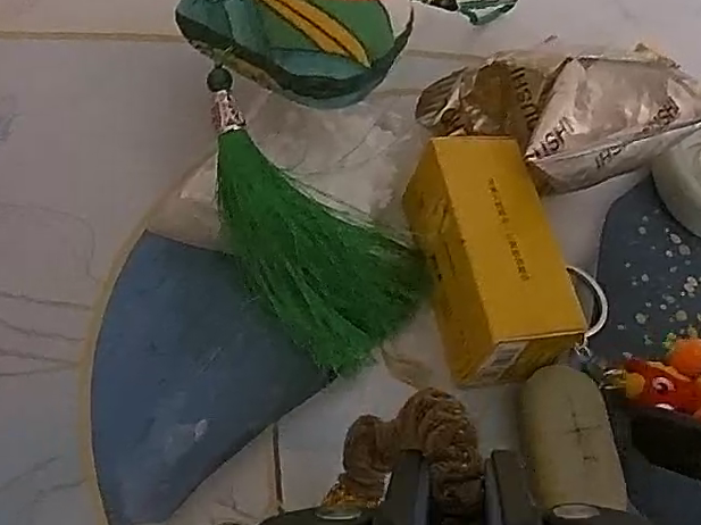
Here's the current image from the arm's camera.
Input: Would the yellow box @ (490, 259) be on the left or right hand side of a person looking over the camera's shoulder?
Output: Right.
Input: If the crumpled silver packet @ (609, 117) were turned to face toward the green tassel @ (315, 259), which way would it face in the image, left or right?
Output: Left.
Input: To tow the pale grey-green block @ (569, 441) further from the centre of the photo, which side of it should the rope be tied to, right or left?
Output: Right.
Input: Would rotating the camera to the left push the yellow box @ (490, 259) further from the centre of view?
Output: Yes.
